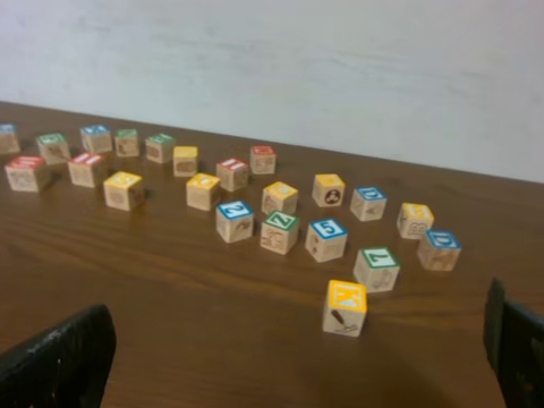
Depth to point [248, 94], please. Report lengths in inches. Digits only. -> 23.3
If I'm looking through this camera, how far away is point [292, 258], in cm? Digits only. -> 37.1
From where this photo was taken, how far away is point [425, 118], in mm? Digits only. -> 564
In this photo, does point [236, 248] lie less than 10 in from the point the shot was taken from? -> nope
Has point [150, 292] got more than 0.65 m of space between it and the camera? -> nope
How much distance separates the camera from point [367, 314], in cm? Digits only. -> 31.5
